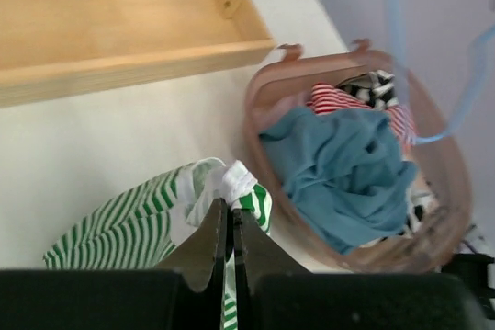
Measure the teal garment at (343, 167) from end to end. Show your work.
Physical span ≈ 18.9 cm
Opposite edges: (311, 109), (382, 237)
Apparent span = sqrt((382 - 311)^2 + (237 - 109)^2) = 146 px
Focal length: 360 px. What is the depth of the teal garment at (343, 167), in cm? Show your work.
Depth = focal length * physical span / apparent span = 360 * 18.9 / 146 = 46.6 cm
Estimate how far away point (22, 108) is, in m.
0.414
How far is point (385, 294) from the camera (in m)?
0.033
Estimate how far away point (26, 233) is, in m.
0.367
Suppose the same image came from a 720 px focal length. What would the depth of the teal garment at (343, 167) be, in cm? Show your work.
Depth = focal length * physical span / apparent span = 720 * 18.9 / 146 = 93.2 cm
